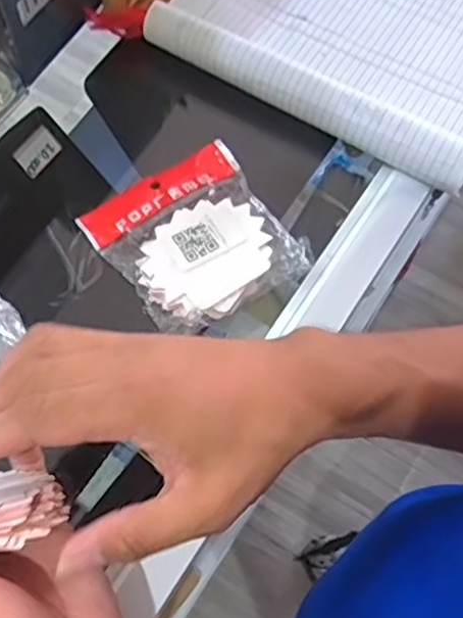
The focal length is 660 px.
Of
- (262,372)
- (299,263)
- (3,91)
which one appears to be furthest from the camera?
(3,91)

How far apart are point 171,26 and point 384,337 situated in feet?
0.924

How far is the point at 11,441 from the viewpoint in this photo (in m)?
0.265

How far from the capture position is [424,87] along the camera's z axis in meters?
0.493

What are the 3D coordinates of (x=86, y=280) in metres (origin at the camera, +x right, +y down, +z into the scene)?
(-0.128, -0.023, 0.579)

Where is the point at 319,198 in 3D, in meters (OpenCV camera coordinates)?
(0.090, -0.111, 0.709)

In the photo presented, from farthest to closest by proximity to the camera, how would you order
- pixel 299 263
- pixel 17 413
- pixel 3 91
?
pixel 3 91, pixel 299 263, pixel 17 413

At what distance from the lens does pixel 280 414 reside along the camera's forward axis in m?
0.292

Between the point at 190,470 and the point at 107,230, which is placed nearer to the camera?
the point at 190,470

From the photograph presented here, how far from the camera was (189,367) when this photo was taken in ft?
0.939

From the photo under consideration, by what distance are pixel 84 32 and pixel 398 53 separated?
230mm

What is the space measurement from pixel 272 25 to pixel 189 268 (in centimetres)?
21.3

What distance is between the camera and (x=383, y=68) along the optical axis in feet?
1.638

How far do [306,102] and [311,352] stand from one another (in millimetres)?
220

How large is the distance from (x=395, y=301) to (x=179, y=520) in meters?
1.376

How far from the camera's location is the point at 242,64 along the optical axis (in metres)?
0.474

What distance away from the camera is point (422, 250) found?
1632 mm

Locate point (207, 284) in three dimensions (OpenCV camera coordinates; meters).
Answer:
(-0.016, -0.014, 0.416)

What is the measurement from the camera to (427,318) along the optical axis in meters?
1.568

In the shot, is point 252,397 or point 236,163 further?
point 236,163

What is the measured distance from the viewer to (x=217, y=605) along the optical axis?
1.294 m

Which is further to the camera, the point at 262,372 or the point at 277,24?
the point at 277,24

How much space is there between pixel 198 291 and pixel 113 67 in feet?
0.723
